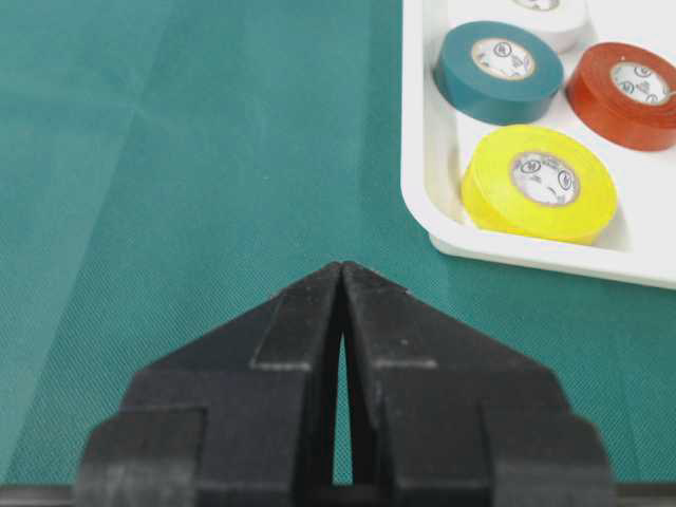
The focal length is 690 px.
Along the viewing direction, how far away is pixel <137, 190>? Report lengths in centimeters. The camera is 33.0 cm from pixel <137, 190>.
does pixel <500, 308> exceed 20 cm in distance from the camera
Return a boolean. true
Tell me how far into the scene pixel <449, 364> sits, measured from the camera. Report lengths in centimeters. Somewhere near 6.4 cm.
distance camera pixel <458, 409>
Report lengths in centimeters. Approximately 5.6 cm.
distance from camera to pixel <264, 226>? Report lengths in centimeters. 31.5 cm.
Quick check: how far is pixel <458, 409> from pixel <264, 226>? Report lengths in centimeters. 26.3 cm or so.
